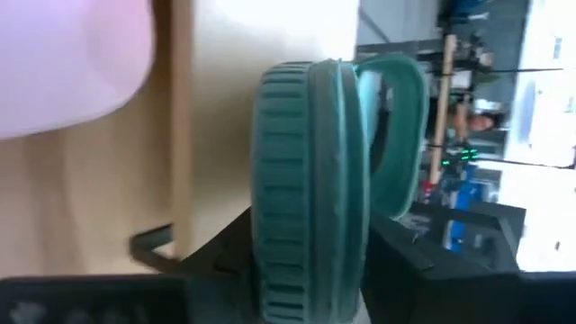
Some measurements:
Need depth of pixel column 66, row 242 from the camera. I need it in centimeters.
Depth: 12.8 centimeters.
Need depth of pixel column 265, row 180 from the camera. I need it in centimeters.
Depth: 6.9 centimeters.
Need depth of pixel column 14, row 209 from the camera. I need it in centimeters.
Depth: 11.2 centimeters.
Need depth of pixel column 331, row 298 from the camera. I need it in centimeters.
Depth: 7.3 centimeters.
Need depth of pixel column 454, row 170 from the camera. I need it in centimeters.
Depth: 281.3 centimeters.
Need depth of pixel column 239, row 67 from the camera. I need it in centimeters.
Depth: 15.0 centimeters.
